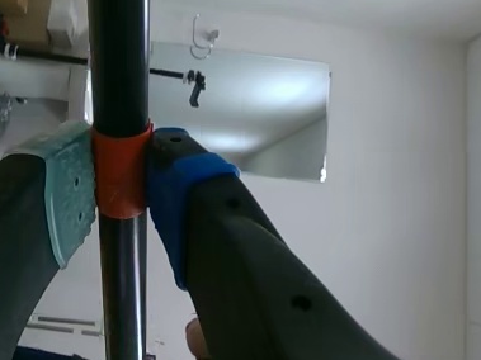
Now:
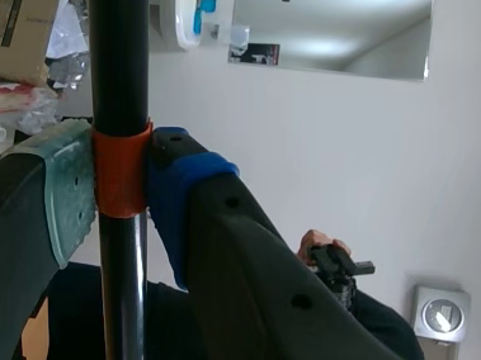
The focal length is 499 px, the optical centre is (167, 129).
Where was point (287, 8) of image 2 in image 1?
[194, 111]
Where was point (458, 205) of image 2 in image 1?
[360, 304]
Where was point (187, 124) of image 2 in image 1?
hidden
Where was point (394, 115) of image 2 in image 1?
[297, 215]
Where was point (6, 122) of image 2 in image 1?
out of view
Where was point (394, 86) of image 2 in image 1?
[295, 186]
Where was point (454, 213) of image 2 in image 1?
[357, 312]
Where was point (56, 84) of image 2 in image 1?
out of view
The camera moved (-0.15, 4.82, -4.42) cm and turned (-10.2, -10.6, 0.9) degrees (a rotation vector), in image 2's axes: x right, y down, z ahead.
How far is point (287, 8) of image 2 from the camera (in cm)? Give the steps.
Match in image 1: (194, 111)
Lens distortion: small
With the camera's turn undone = (194, 111) rotated by (10.2, 10.6, -0.9) degrees = (290, 17)
Parallax in y = 17 - 8 = 9 px, too small to triangulate
Depth by eye ≈ 240.0 cm
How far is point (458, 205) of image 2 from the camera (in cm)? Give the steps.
Match in image 1: (360, 304)
Lens distortion: small
With the camera's turn undone = (360, 304) rotated by (10.2, 10.6, -0.9) degrees = (466, 217)
Parallax in y = 217 - 205 = 12 px
Pixels from centre = 217 - 129 = 88 px
Depth = (focal length × move down - pixels from centre × move ahead) / parallax = (499 × 4.82 - 88 × (-4.42)) / 12 = (2405.18 - (-388.96)) / 12 = 2794.14 / 12 = 232.8 cm
